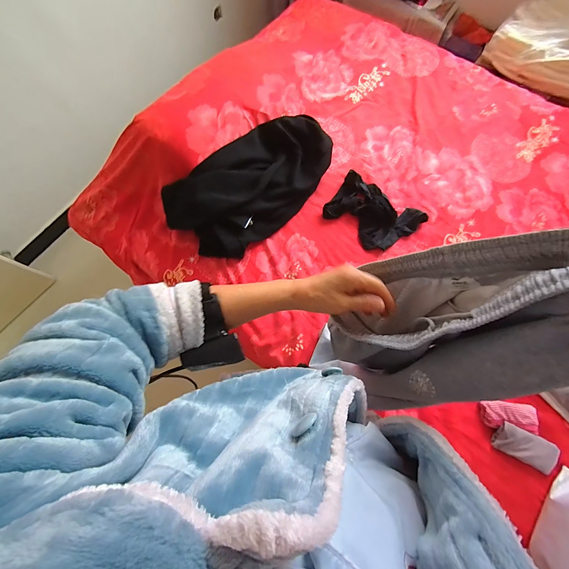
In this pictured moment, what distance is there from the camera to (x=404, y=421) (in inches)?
12.19

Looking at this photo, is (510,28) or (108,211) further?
(510,28)

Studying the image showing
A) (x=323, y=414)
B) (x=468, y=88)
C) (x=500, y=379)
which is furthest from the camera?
(x=468, y=88)

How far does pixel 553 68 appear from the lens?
1.238 metres

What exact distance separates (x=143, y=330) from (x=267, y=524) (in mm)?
240

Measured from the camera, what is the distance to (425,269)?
359mm

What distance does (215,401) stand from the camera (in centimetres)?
27.7

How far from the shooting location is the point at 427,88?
1235 millimetres

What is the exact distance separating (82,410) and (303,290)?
9.39 inches

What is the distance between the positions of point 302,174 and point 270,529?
1034mm

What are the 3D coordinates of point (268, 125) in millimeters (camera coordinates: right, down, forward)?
(-58, -573, 1033)

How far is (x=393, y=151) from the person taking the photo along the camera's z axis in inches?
44.75

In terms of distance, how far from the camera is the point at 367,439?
0.982 feet

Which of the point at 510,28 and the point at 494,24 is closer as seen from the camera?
the point at 510,28

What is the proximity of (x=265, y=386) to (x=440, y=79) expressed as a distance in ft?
5.067

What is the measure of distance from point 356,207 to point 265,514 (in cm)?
101.1

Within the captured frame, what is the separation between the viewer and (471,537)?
0.174 meters

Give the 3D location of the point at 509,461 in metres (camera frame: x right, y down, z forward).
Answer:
(0.614, 0.485, 0.784)

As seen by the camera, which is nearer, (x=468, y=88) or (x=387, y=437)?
(x=387, y=437)

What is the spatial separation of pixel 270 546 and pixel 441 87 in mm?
1621

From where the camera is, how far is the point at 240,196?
3.090 ft

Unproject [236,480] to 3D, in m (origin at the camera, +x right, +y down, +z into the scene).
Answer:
(-0.026, 0.107, 0.156)

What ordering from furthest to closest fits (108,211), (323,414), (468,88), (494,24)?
(494,24) > (468,88) > (108,211) > (323,414)
